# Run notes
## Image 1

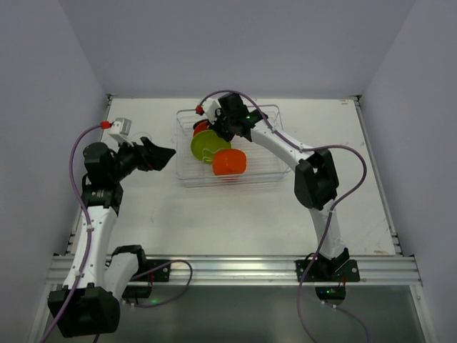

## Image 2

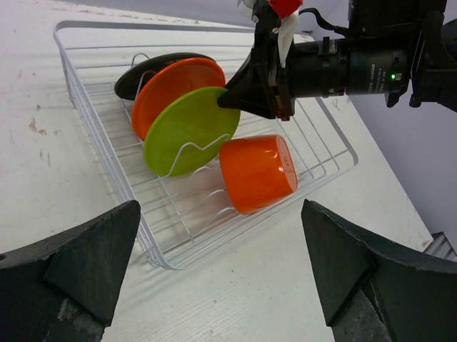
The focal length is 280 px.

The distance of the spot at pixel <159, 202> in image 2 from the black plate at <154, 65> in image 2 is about 18.3 centimetres.
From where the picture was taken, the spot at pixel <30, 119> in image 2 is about 35.6 centimetres away.
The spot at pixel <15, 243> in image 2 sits 29.6 centimetres from the camera.
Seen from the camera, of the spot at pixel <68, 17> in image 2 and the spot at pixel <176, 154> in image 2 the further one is the spot at pixel <68, 17> in image 2.
